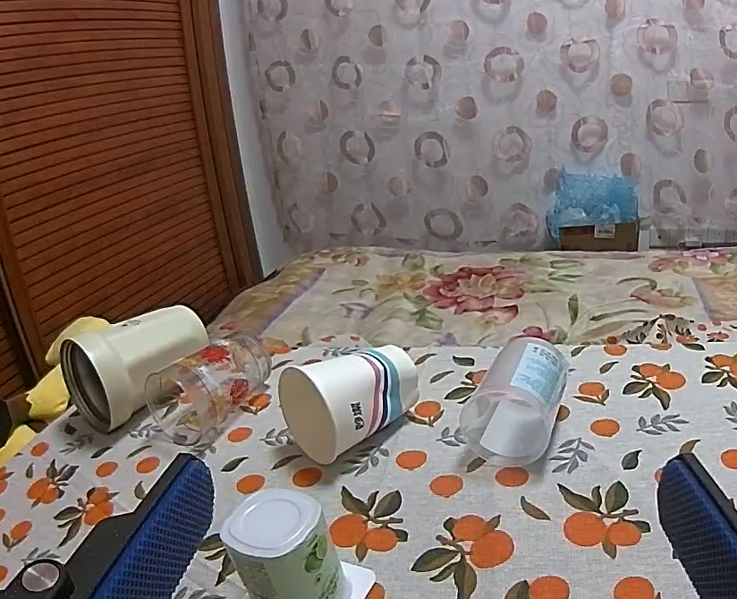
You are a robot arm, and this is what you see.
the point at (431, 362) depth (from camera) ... 0.482 m
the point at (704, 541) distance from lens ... 0.078 m
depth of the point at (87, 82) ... 1.026 m
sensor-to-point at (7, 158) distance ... 0.851 m
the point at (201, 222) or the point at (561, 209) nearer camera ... the point at (201, 222)
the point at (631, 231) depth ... 1.870 m
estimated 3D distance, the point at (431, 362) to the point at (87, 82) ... 1.016 m
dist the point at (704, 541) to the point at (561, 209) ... 2.129 m
